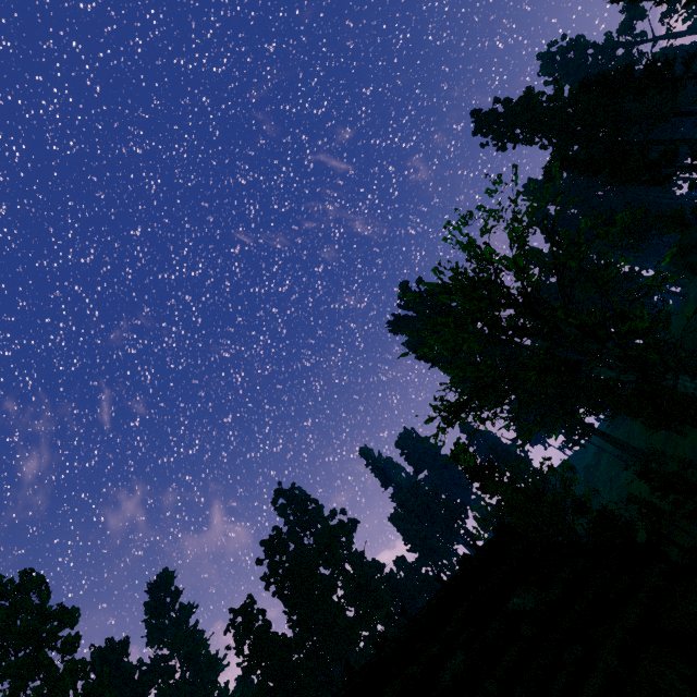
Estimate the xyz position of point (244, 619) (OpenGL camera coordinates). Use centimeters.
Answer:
(-1760, -4579, -5897)

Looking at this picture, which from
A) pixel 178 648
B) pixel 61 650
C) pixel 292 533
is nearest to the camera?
pixel 61 650

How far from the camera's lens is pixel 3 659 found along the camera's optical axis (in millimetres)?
47062

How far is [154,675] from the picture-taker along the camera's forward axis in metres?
73.8

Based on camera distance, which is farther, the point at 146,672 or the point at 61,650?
the point at 146,672

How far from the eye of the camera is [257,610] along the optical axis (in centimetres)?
5931

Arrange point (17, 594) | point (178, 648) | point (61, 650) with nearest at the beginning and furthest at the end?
1. point (61, 650)
2. point (17, 594)
3. point (178, 648)

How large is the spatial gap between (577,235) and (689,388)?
630 cm

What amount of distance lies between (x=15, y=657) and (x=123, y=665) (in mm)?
45706

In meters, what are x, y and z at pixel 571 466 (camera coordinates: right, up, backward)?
(17.60, -9.34, -27.55)

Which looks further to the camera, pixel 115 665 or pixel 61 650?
pixel 115 665

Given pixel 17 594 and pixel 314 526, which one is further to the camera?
pixel 314 526

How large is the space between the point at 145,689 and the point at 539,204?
11124 centimetres

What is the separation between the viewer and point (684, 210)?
46.5m

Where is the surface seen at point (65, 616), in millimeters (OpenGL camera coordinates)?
(-38925, -36975, -48000)

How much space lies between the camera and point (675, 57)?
1462 inches

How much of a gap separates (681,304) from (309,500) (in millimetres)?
90250

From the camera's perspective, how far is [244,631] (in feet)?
188

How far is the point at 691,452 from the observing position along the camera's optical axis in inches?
1898

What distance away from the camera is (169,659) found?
256 ft

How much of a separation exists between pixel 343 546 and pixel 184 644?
4915cm

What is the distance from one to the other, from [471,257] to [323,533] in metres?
67.5

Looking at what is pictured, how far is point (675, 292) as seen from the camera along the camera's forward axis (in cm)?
6906
